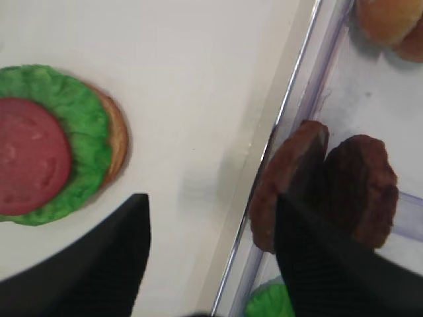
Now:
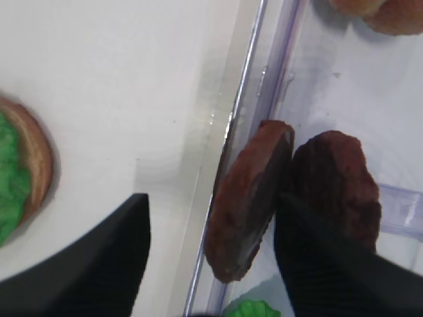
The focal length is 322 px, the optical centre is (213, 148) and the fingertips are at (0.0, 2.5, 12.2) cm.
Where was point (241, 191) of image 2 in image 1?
[285, 167]
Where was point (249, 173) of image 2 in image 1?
[292, 155]
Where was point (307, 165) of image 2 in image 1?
[338, 162]
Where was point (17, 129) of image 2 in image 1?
[107, 114]
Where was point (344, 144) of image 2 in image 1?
[371, 143]
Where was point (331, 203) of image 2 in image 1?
[357, 188]
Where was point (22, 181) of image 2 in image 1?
[106, 155]
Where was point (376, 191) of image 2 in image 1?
[394, 178]
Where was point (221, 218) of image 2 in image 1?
[267, 188]
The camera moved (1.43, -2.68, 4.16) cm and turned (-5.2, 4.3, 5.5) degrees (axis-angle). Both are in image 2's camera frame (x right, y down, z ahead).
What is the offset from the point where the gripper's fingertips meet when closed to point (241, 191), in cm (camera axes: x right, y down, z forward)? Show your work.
Same point in image 1: (285, 167)
Lens distortion: small
With the camera's turn undone = (285, 167) rotated by (5.2, -4.3, -5.5) degrees = (260, 132)
Disparity in y = 132 - 191 = -59 px
Pixels from centre = 132 - 148 = -16 px
Depth = (focal length · move down - pixels from centre · move ahead) / disparity = (322 · (-2.68) - (-16) · 4.16) / (-59) = (-862.96 - (-66.56)) / (-59) = -796.4 / (-59) = 13.5 cm
Right of the camera = (x - centre x) · depth / focal length = (241 - 213) · 13.5 / 322 = 1.2 cm
Down from the camera = (y - centre y) · depth / focal length = (191 - 148) · 13.5 / 322 = 1.8 cm
From the fingertips = (right, down, depth) - fingertips = (1.2, 1.8, 13.5) - (0.0, 2.5, 12.2) = (1.2, -0.7, 1.3) cm
Between the fingers? maybe
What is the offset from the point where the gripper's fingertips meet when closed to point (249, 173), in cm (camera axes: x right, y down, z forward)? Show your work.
Same point in image 1: (292, 155)
Lens distortion: small
With the camera's turn undone = (292, 155) rotated by (5.2, -4.3, -5.5) degrees = (266, 120)
Disparity in y = 120 - 173 = -53 px
Pixels from centre = 120 - 148 = -28 px
Depth = (focal length · move down - pixels from centre · move ahead) / disparity = (322 · (-2.68) - (-28) · 4.16) / (-53) = (-862.96 - (-116.48)) / (-53) = -746.48 / (-53) = 14.1 cm
Right of the camera = (x - centre x) · depth / focal length = (249 - 213) · 14.1 / 322 = 1.6 cm
Down from the camera = (y - centre y) · depth / focal length = (173 - 148) · 14.1 / 322 = 1.1 cm
From the fingertips = (right, down, depth) - fingertips = (1.6, 1.1, 14.1) - (0.0, 2.5, 12.2) = (1.6, -1.4, 1.9) cm
Between the fingers? no
